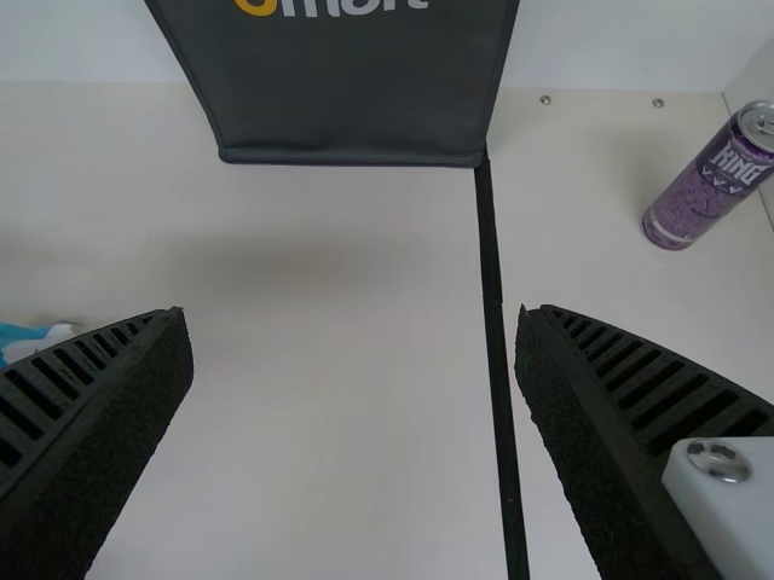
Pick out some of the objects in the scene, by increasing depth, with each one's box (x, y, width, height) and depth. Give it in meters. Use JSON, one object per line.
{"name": "purple beverage can", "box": [642, 102, 132, 148], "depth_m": 0.378}
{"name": "blue and white packet", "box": [0, 323, 76, 46], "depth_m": 0.433}
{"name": "black fabric bin", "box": [146, 0, 372, 167], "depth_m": 0.442}

